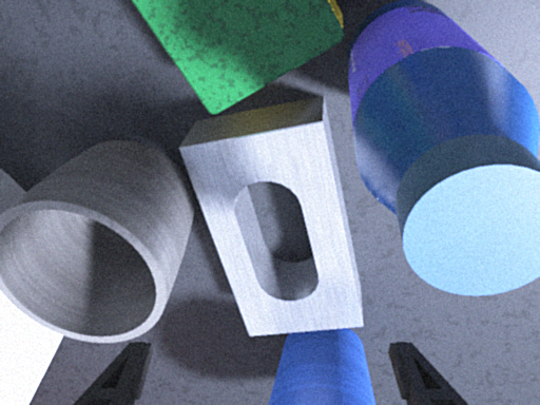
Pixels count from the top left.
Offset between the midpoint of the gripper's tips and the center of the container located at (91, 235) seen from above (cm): 8.5
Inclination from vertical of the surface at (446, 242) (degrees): 90
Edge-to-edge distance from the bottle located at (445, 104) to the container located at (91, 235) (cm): 8.9
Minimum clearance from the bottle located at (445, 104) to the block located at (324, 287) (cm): 1.3
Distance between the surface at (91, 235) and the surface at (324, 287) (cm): 12.8
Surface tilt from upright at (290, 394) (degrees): 7
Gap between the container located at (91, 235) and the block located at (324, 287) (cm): 1.1
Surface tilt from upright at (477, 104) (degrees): 21
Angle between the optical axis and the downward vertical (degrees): 33
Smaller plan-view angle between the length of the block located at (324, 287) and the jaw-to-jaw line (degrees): 76
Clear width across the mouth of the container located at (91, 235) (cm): 6.8
